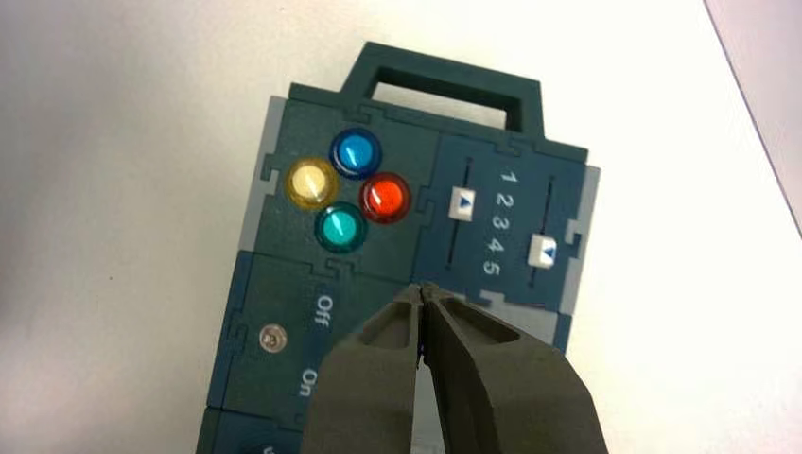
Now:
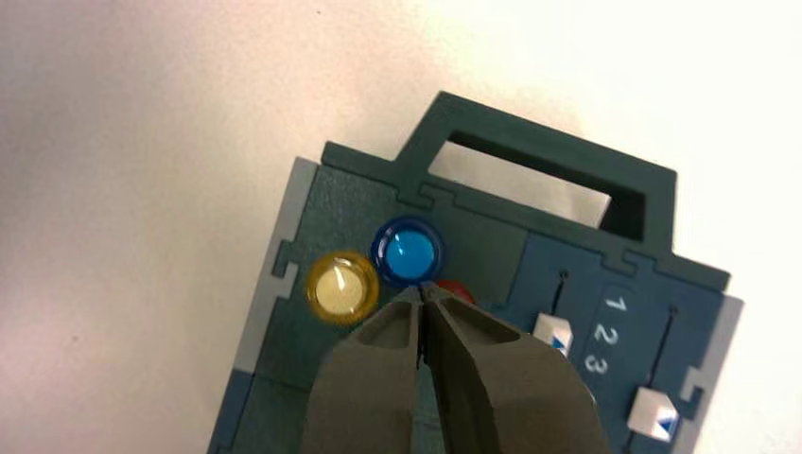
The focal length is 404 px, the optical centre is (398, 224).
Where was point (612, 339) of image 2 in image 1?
[509, 203]
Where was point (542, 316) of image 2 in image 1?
[454, 187]
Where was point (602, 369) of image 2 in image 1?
[506, 225]
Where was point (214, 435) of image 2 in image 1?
[229, 301]
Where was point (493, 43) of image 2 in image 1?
[416, 19]
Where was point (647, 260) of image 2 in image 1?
[527, 144]
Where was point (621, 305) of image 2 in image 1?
[513, 178]
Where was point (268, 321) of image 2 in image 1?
[261, 212]
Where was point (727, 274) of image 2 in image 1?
[586, 150]
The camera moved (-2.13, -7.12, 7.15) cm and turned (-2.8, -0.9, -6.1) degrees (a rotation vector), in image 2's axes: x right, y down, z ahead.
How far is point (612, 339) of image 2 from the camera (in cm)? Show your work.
Same point in image 1: (509, 203)
Lens distortion: small
Without the rotation = (509, 203) rotated by (2.8, 0.9, 6.1) degrees = (519, 195)
Parallax in y = 195 - 339 = -144 px
Pixels from centre = 195 - 224 = -29 px
Depth = (focal length * move down - pixels from centre * move ahead) / parallax = (404 * (-7.12) - (-29) * 7.15) / (-144) = (-2876.48 - (-207.35)) / (-144) = -2669.13 / (-144) = 18.5 cm
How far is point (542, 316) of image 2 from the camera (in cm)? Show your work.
Same point in image 1: (454, 187)
Lens distortion: small
Without the rotation = (454, 187) rotated by (2.8, 0.9, 6.1) degrees = (465, 173)
Parallax in y = 173 - 316 = -143 px
Pixels from centre = 173 - 224 = -51 px
Depth = (focal length * move down - pixels from centre * move ahead) / parallax = (404 * (-7.12) - (-51) * 7.15) / (-143) = (-2876.48 - (-364.65)) / (-143) = -2511.83 / (-143) = 17.6 cm
